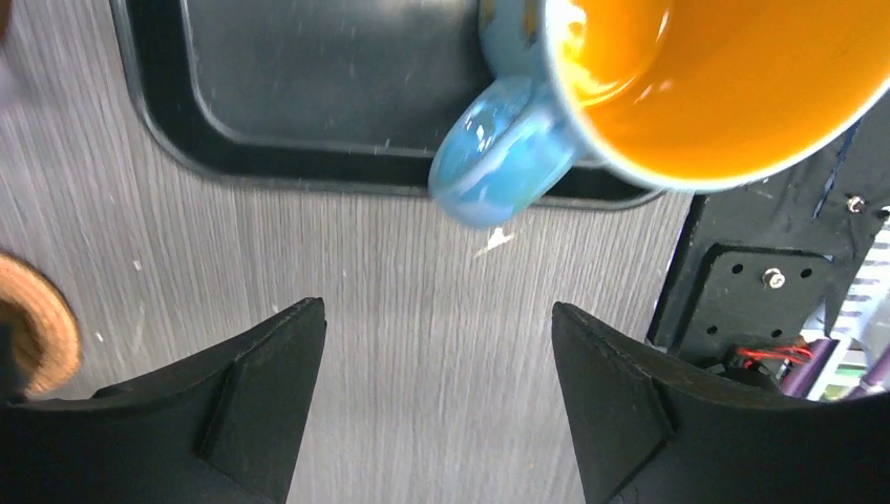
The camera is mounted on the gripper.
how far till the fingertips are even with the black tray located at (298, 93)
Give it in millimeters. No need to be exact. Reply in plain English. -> For the fingertips to be even with the black tray, the arm must advance 102 mm.
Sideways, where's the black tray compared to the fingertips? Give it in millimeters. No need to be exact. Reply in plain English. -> The left/right gap between the gripper fingers and the black tray measures 63 mm left.
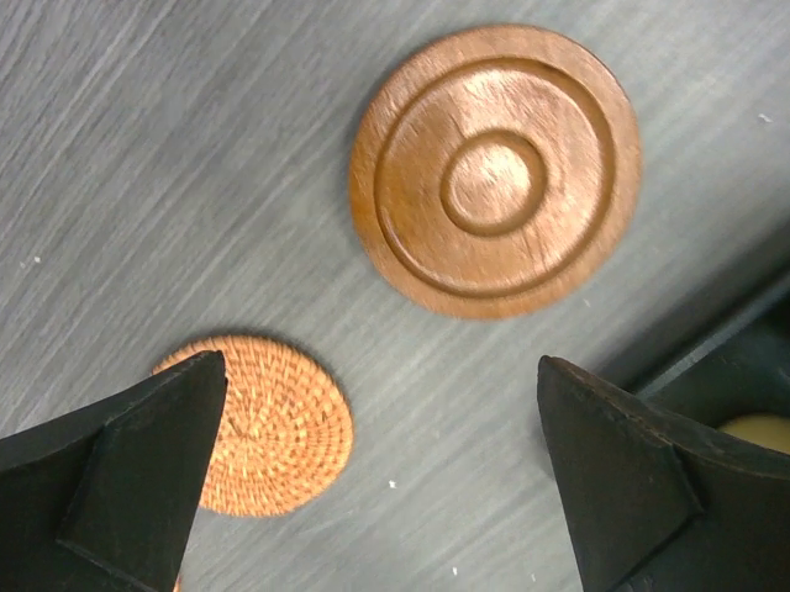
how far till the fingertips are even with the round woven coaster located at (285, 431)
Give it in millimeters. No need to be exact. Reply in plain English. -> For the fingertips to be even with the round woven coaster located at (285, 431), the arm must advance 27 mm.
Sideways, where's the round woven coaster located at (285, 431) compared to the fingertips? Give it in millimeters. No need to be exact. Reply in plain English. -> The left/right gap between the gripper fingers and the round woven coaster located at (285, 431) measures 44 mm left.
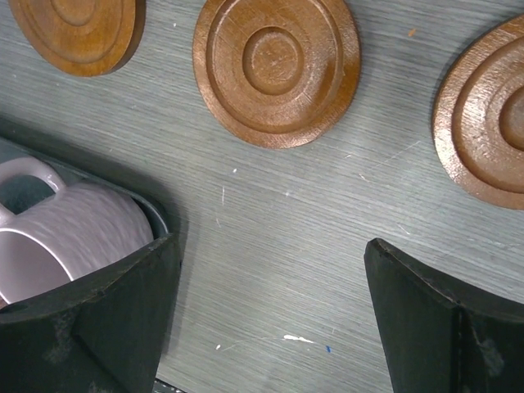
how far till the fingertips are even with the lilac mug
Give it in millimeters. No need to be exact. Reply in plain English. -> For the fingertips to be even with the lilac mug, the arm must advance 71 mm.
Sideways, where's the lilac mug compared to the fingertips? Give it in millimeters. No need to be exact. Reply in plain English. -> The left/right gap between the gripper fingers and the lilac mug measures 141 mm left.
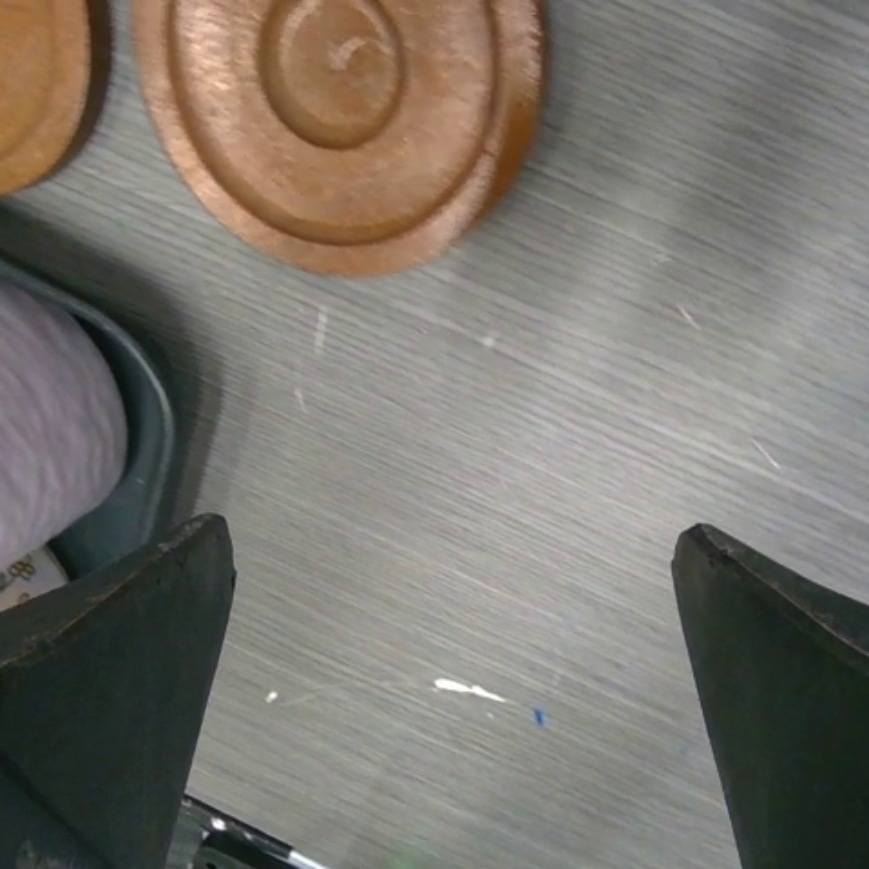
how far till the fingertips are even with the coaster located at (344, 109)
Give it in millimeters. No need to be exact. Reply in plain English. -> For the fingertips to be even with the coaster located at (344, 109), the arm must advance 115 mm.
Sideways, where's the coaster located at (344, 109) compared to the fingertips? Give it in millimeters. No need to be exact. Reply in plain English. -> The left/right gap between the gripper fingers and the coaster located at (344, 109) measures 28 mm left.
